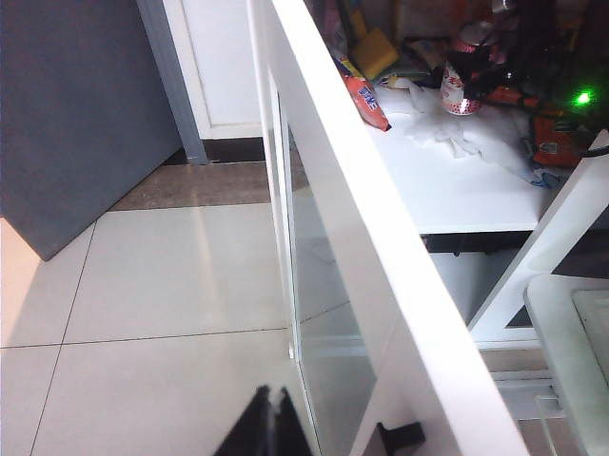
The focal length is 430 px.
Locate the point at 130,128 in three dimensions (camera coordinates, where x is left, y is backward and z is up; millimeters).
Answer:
(511, -1221, 283)

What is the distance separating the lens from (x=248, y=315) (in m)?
1.097

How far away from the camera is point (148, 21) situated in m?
1.037

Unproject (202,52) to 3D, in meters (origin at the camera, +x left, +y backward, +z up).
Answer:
(0.282, -1.108, 0.451)

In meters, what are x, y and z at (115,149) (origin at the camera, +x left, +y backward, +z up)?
(0.550, -1.211, 0.222)

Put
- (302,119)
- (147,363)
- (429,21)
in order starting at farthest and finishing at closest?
(147,363) > (429,21) > (302,119)

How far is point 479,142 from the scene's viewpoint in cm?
72.4

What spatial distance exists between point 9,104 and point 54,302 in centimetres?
50.0

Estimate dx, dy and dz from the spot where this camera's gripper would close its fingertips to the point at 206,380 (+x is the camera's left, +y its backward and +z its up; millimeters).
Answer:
(235, -905, -312)

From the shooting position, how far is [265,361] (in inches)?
40.39

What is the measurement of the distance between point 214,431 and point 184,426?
69 millimetres

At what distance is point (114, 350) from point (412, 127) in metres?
0.852

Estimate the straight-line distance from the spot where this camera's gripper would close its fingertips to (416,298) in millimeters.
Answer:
61

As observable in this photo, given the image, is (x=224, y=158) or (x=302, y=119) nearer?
(x=302, y=119)

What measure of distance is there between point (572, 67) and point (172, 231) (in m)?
1.072

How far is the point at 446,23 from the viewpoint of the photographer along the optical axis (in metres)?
0.860

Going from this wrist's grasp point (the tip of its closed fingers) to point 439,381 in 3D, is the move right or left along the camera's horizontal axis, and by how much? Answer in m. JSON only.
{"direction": "right", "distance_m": 0.044}

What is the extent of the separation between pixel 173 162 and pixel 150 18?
0.494 metres

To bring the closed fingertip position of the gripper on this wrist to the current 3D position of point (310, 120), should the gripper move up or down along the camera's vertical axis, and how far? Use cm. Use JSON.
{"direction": "up", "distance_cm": 9.1}

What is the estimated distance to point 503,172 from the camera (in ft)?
2.360

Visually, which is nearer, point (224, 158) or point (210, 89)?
point (210, 89)

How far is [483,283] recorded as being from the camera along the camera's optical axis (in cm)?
104.8

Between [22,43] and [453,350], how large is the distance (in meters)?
1.063

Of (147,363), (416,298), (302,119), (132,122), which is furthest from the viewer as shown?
(132,122)

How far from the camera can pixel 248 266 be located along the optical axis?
3.897ft

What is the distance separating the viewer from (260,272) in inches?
46.25
